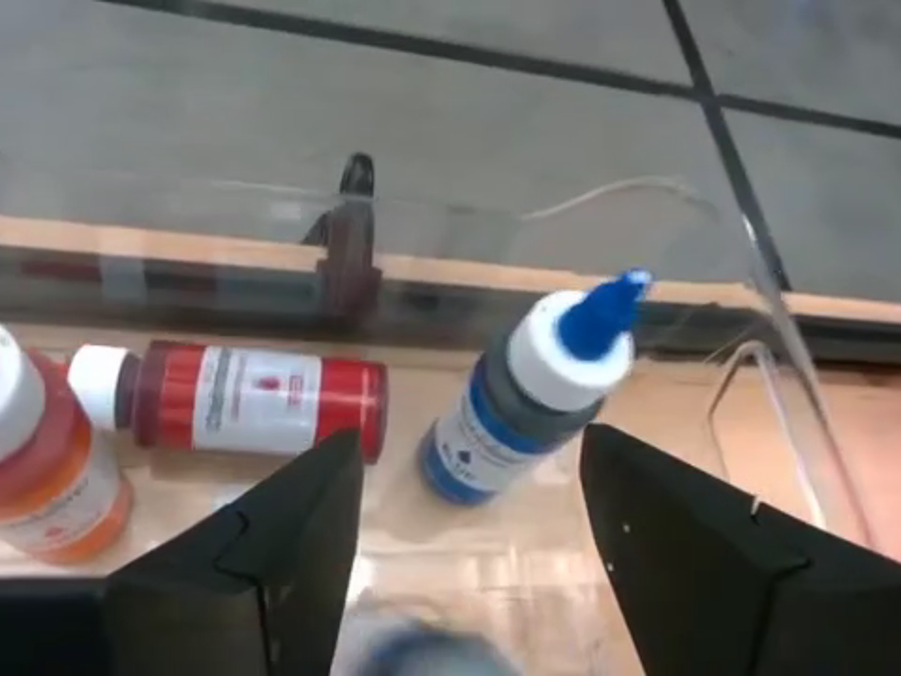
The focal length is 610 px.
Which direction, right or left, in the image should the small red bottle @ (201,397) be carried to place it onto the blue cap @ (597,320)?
Right
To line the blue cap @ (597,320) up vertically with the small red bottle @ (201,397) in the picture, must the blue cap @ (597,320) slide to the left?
Yes
